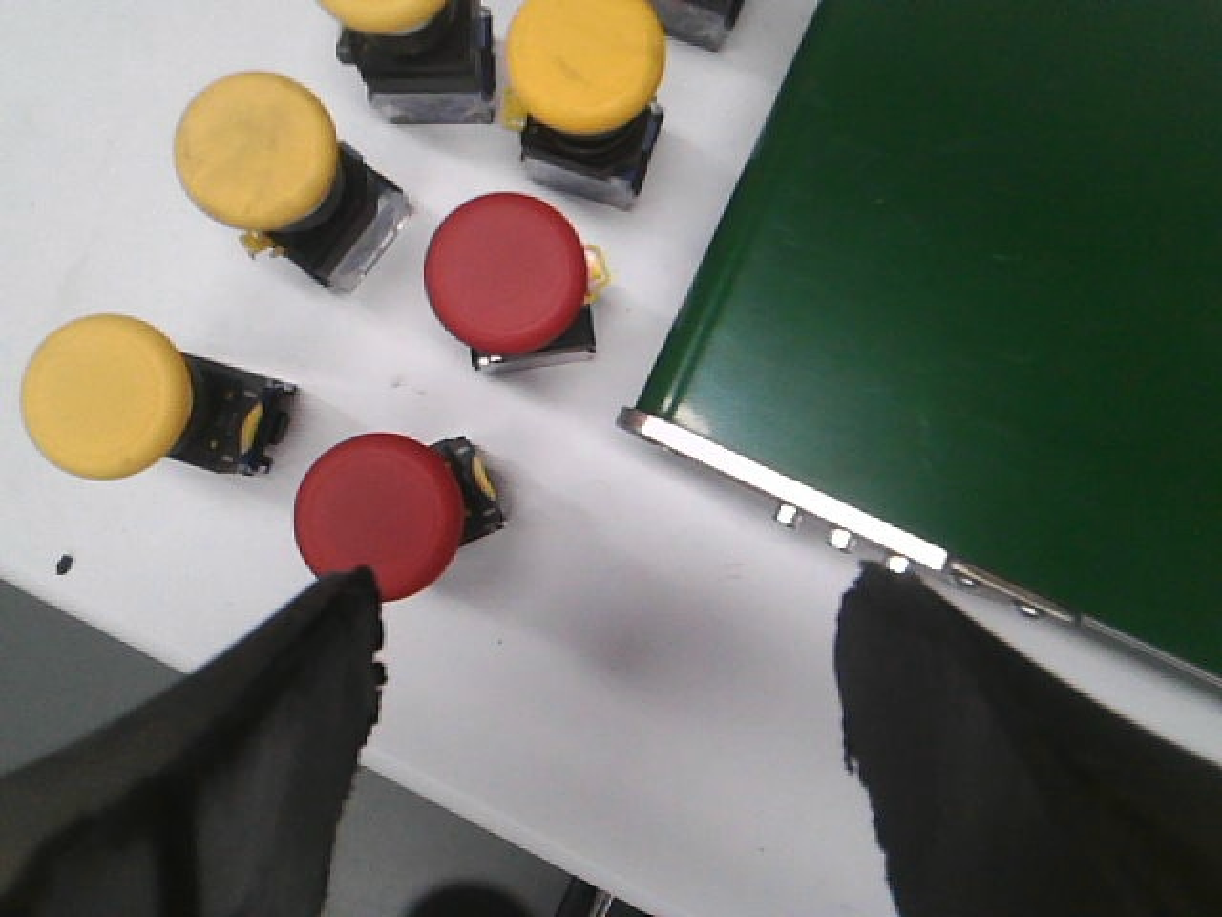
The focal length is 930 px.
The true width of the red button at (506, 281) is 3.8 centimetres.
From where the picture was taken, the red button at (506, 281) is about 21.7 centimetres away.
The real width of the round yellow mushroom-cap button at (107, 400) is roughly 3.7 centimetres.
The segment joining the red button at (506, 281) and the round yellow mushroom-cap button at (107, 400) has a length of 9.4 centimetres.
